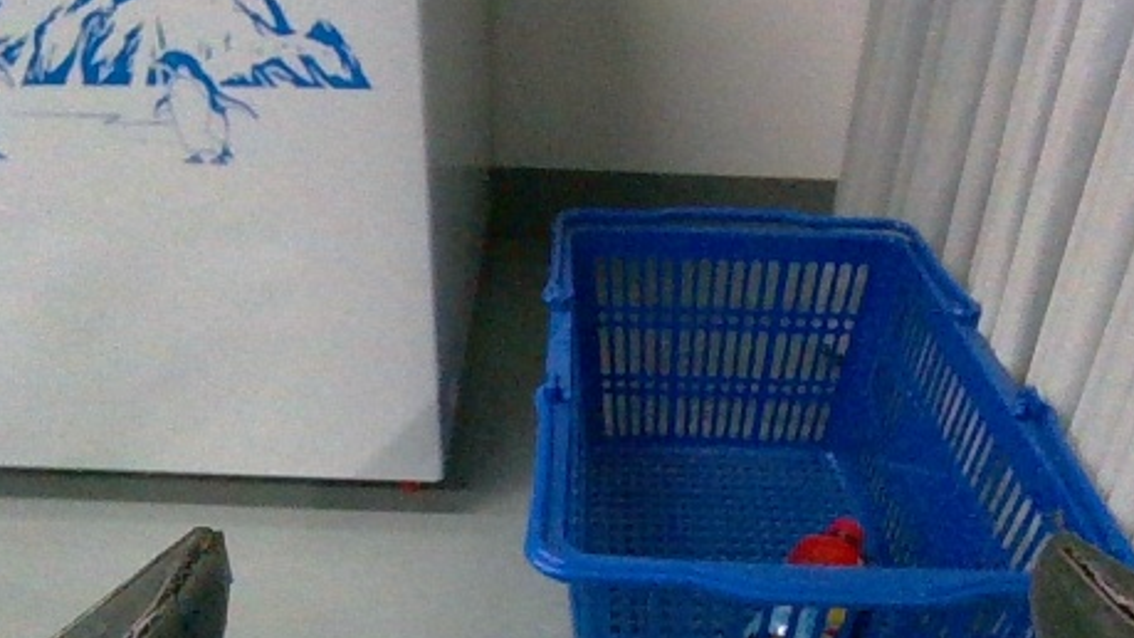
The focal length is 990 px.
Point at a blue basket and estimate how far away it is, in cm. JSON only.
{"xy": [769, 374], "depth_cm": 96.0}
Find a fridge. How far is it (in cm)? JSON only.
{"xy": [122, 65], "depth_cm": 67.9}
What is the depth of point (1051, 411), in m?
0.63
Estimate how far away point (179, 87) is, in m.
0.69
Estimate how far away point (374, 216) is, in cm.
74.0
